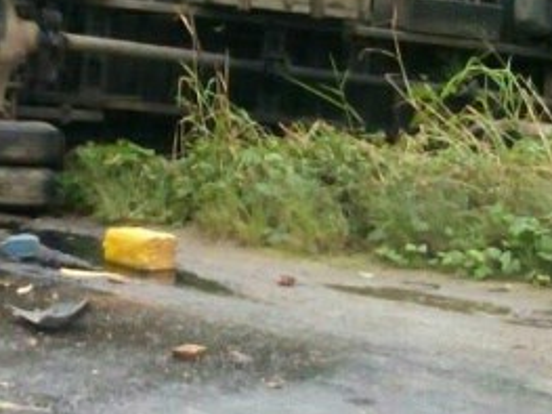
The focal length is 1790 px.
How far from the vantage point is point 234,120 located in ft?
42.6

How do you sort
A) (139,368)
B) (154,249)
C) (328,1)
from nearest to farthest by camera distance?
(139,368) → (154,249) → (328,1)

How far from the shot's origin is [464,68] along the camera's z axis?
13764mm

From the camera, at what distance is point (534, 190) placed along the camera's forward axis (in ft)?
37.4

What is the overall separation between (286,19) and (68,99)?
5.92 feet

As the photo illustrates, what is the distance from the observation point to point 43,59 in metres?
13.0

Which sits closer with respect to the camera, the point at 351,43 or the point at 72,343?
the point at 72,343

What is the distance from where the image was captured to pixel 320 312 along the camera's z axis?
373 inches

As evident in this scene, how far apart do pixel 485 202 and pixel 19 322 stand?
4126 mm

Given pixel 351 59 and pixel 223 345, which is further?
pixel 351 59

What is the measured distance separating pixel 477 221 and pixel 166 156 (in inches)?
129

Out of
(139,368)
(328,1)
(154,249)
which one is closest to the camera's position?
(139,368)

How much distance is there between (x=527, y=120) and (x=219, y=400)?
637 cm

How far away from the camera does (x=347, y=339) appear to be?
8.76m

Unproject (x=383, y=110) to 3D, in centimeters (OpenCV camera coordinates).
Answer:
(85, -77, 1437)

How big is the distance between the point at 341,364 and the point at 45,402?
162 cm

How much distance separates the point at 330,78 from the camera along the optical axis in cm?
1408

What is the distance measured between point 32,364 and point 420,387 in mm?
1676

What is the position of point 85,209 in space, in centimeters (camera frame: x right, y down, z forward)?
(-138, 2, 1289)

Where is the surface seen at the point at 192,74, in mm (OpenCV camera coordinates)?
(-628, -993, 13425)

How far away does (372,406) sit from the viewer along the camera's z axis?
744 centimetres

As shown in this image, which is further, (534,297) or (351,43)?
(351,43)

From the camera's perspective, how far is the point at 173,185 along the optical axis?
12641 millimetres
